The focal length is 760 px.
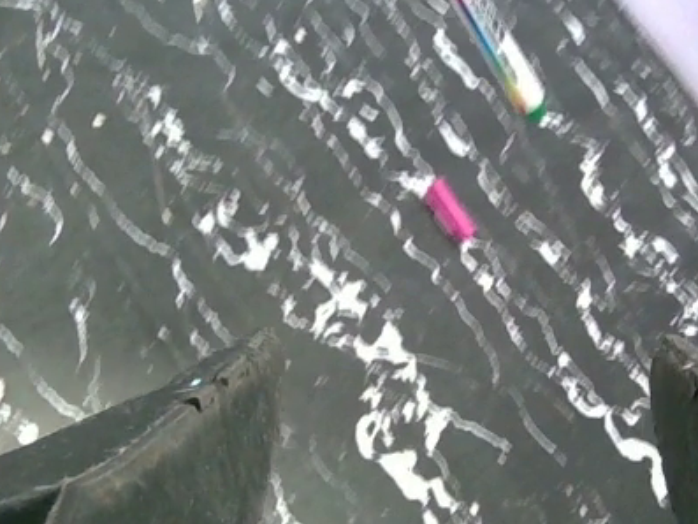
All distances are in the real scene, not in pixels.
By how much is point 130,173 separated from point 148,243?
0.132 ft

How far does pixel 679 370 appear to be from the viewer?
0.395 feet

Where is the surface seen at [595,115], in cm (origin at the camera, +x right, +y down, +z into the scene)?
(20.8, -12.4, 61.7)

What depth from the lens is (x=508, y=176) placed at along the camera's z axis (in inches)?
20.71

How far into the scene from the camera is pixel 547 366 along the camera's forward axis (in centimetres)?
45.3

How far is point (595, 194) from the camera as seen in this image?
0.562 m

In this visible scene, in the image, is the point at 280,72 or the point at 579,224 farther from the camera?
the point at 579,224

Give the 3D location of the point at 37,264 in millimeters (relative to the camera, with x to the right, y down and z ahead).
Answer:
(-132, 1, 354)

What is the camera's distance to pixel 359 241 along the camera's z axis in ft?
1.438

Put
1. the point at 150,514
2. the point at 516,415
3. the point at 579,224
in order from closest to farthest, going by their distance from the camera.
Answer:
1. the point at 150,514
2. the point at 516,415
3. the point at 579,224

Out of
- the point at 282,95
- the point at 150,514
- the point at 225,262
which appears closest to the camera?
the point at 150,514

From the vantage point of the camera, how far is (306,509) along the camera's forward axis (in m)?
0.348

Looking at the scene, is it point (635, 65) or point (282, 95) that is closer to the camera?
point (282, 95)

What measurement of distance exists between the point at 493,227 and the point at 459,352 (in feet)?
0.335

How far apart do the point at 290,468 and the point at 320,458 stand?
16mm

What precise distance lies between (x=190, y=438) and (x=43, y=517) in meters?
0.033

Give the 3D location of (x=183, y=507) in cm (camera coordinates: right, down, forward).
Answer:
(-2.1, 3.1, 10.2)

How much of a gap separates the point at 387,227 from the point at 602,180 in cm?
21.7

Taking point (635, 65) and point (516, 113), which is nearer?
point (516, 113)

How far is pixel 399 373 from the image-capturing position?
0.406 m

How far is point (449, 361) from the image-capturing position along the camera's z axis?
1.391 ft

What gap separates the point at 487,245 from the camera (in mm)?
483
